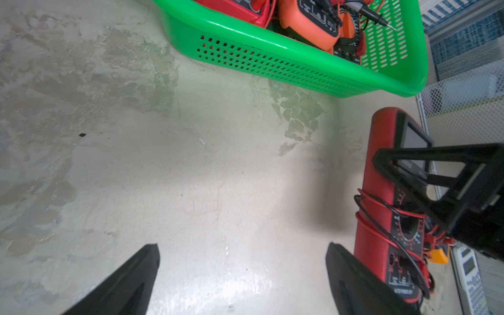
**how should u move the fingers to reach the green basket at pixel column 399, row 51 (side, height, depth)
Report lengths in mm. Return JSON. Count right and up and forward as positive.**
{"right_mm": 233, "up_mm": 96, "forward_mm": 234}

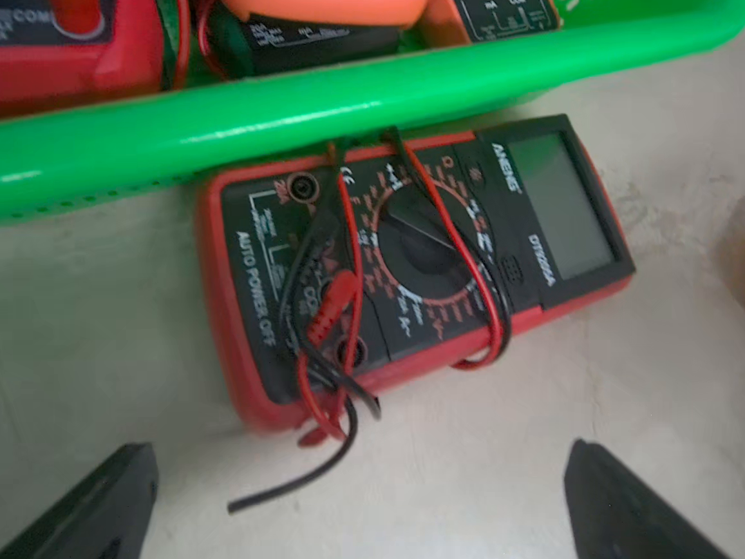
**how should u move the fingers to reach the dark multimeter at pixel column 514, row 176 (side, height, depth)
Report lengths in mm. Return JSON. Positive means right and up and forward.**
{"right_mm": 65, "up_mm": 20, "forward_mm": 112}

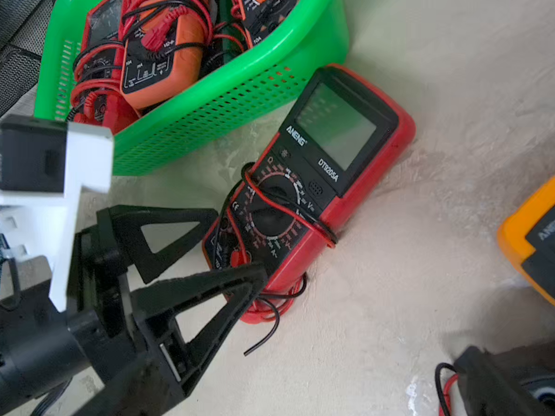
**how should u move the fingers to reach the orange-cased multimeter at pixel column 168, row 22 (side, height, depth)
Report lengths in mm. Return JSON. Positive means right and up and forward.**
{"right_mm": -122, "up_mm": 91, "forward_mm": 235}

